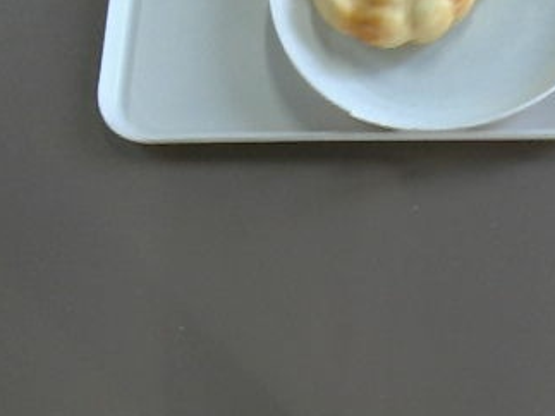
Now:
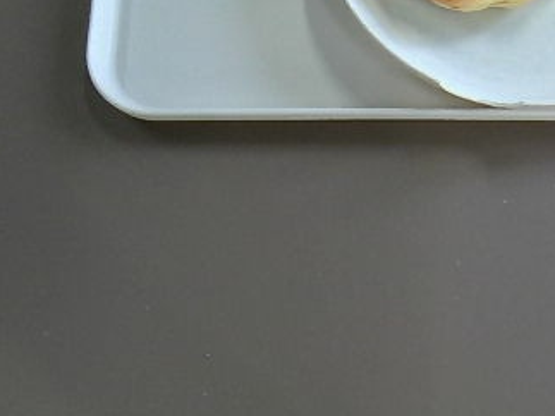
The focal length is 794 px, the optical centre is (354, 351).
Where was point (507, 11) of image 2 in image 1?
[422, 46]
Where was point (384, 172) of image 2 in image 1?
[319, 185]
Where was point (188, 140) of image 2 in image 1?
[171, 159]
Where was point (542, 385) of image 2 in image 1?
[432, 365]
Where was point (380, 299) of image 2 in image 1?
[309, 290]
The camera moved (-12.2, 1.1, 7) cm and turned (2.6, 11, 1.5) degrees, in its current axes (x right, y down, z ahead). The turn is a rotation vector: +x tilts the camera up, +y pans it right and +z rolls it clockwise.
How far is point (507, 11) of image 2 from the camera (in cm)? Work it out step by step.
In image 1: (422, 46)
Lens distortion: small
With the camera's turn undone = (422, 46) rotated by (-2.6, -11, -1.5) degrees = (262, 86)
Parallax in x = 262 - 507 = -245 px
Pixels from centre = 262 - 354 = -92 px
Depth = (focal length * move right - pixels from centre * move ahead) / parallax = (794 * (-12.2) - (-92) * 7) / (-245) = (-9686.8 - (-644)) / (-245) = -9042.8 / (-245) = 36.9 cm
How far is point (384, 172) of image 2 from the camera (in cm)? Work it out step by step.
In image 1: (319, 185)
Lens distortion: small
With the camera's turn undone = (319, 185) rotated by (-2.6, -11, -1.5) degrees = (160, 221)
Parallax in x = 160 - 384 = -224 px
Pixels from centre = 160 - 354 = -194 px
Depth = (focal length * move right - pixels from centre * move ahead) / parallax = (794 * (-12.2) - (-194) * 7) / (-224) = (-9686.8 - (-1358)) / (-224) = -8328.8 / (-224) = 37.2 cm
